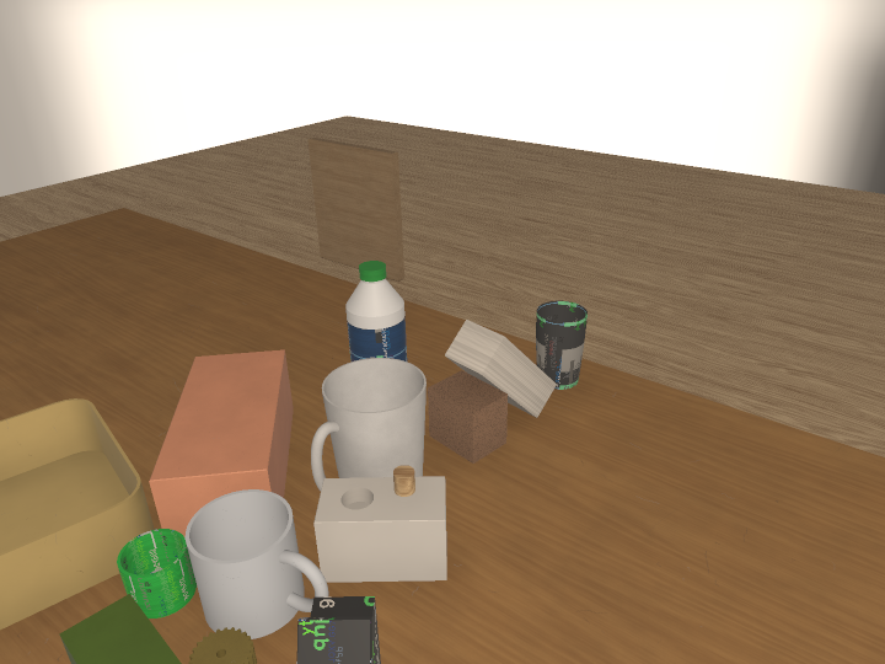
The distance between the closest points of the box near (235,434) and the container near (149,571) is 0.8 inches.
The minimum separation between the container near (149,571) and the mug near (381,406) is 4.4 inches.
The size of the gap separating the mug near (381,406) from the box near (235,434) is 1.4 inches.
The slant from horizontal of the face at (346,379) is 87 degrees.
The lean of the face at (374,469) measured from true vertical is 4 degrees.
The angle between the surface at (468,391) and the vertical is 90 degrees.
